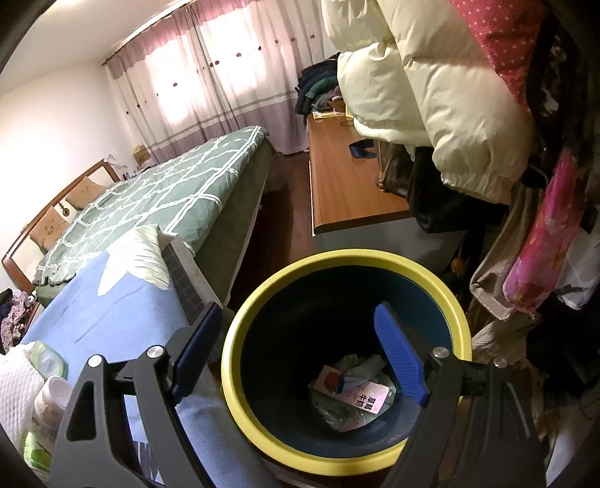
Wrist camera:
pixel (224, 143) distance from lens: 5 ft
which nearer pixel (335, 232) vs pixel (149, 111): pixel (335, 232)
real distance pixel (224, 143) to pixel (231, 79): 4 ft
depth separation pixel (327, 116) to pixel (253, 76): 2 ft
